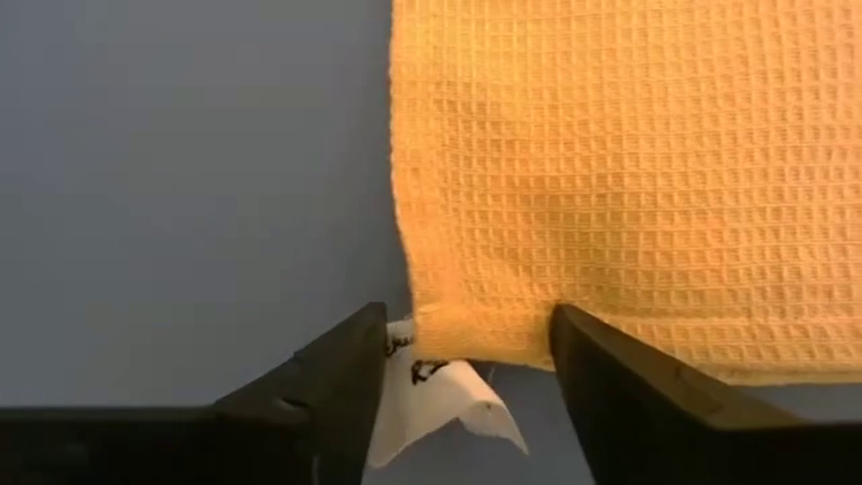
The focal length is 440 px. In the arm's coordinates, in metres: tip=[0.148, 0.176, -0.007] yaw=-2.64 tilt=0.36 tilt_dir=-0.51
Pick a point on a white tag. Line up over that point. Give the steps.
White tag: at (435, 390)
Where the gripper would land: (474, 318)
Offset right in the picture ≈ -0.008 m
Offset up in the picture ≈ -0.015 m
Picture right, in the arm's axes = (cos(yaw), sin(yaw)) = (cos(-2.64), sin(-2.64)) = (-0.877, -0.481)
Picture up, in the arm's axes = (-sin(yaw), cos(yaw)) = (0.481, -0.877)
Move = offset right * picture right + offset up * picture up = -0.008 * (-0.877, -0.481) + (-0.015) * (0.481, -0.877) = (0.000, 0.017) m
Goal = tip + move = (0.148, 0.176) + (0.000, 0.017) = (0.148, 0.193) m
Distance to move = sqrt(0.000^2 + 0.017^2) = 0.017 m
Already lined up (within 0.02 m)? 0.017 < 0.02, so yes
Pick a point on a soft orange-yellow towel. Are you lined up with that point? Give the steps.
Soft orange-yellow towel: at (626, 132)
Where the gripper would land: (474, 318)
Offset right in the picture ≈ 0.036 m
Offset up in the picture ≈ 0.047 m
Picture right, in the arm's axes = (cos(yaw), sin(yaw)) = (cos(-2.64), sin(-2.64)) = (-0.877, -0.481)
Picture up, in the arm's axes = (-sin(yaw), cos(yaw)) = (0.481, -0.877)
Move = offset right * picture right + offset up * picture up = 0.036 * (-0.877, -0.481) + 0.047 * (0.481, -0.877) = (-0.009, -0.059) m
Goal = tip + move = (0.148, 0.176) + (-0.009, -0.059) = (0.139, 0.117) m
Distance to move = sqrt((-0.009)^2 + (-0.059)^2) = 0.060 m
Lined up (within 0.02 m)? 0.060 >= 0.02, so no
